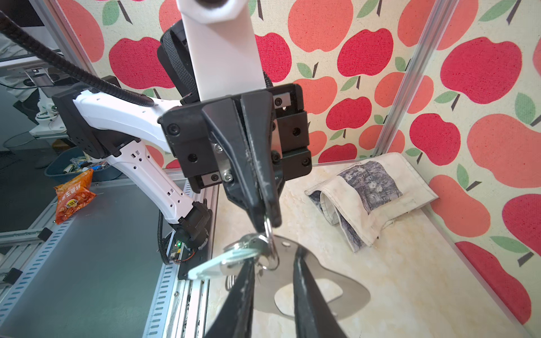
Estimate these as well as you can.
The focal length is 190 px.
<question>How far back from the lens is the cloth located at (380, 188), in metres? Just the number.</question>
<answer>0.625</answer>
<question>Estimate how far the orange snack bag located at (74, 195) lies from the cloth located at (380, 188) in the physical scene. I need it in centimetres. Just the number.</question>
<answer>101.9</answer>
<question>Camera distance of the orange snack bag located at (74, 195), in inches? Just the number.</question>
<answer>24.8</answer>
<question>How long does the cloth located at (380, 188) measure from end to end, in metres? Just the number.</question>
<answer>0.348</answer>
